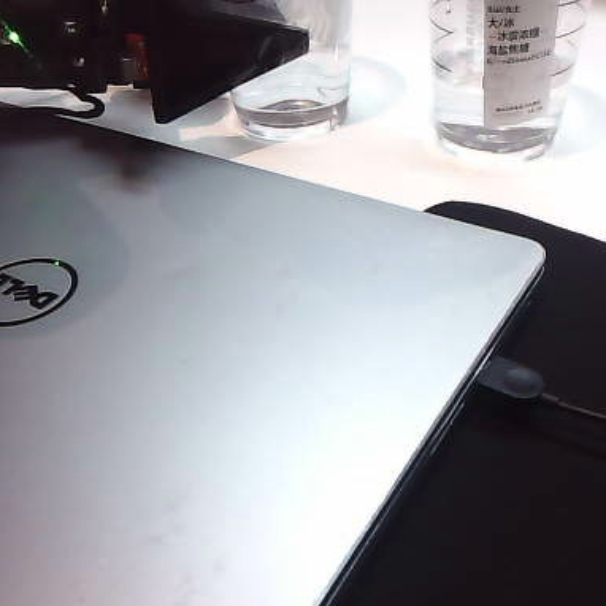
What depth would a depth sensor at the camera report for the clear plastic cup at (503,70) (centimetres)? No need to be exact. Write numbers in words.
thirty-three centimetres

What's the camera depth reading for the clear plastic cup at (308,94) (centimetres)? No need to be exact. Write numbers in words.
thirty-eight centimetres

